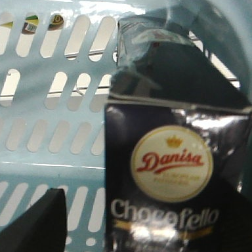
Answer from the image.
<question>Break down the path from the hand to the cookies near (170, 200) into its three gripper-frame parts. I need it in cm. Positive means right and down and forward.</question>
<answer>[+0.9, -2.1, -2.3]</answer>
